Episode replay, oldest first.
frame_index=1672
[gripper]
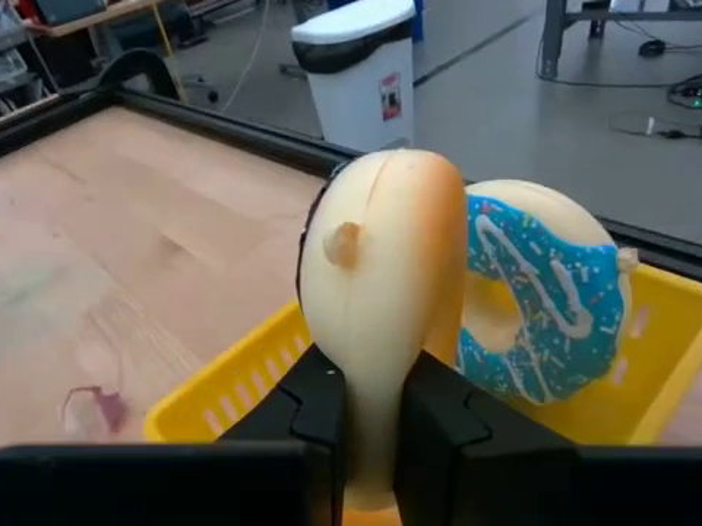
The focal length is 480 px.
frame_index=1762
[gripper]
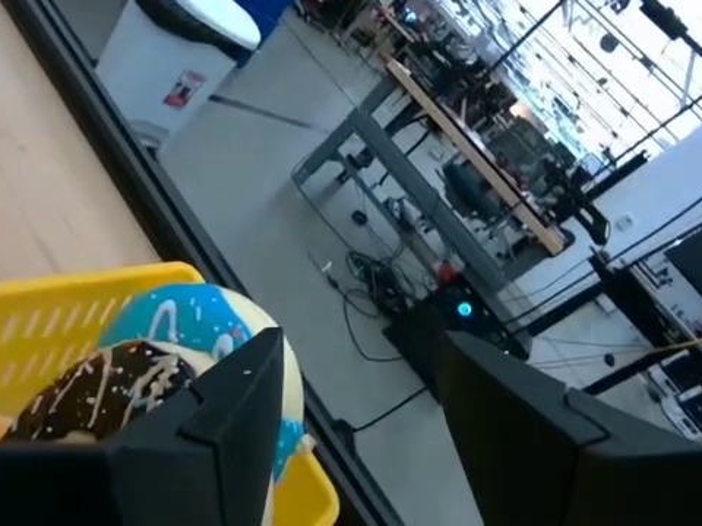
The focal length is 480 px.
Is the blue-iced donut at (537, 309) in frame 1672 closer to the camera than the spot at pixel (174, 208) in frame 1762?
Yep.
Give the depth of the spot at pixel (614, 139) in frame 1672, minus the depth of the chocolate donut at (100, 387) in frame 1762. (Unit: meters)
1.800 m.
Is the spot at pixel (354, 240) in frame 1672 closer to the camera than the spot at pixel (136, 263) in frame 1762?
Yep.
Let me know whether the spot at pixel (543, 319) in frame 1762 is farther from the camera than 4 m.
Nope.
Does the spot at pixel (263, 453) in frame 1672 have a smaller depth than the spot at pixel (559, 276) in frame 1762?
Yep.
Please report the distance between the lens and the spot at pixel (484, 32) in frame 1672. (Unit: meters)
3.138 m.
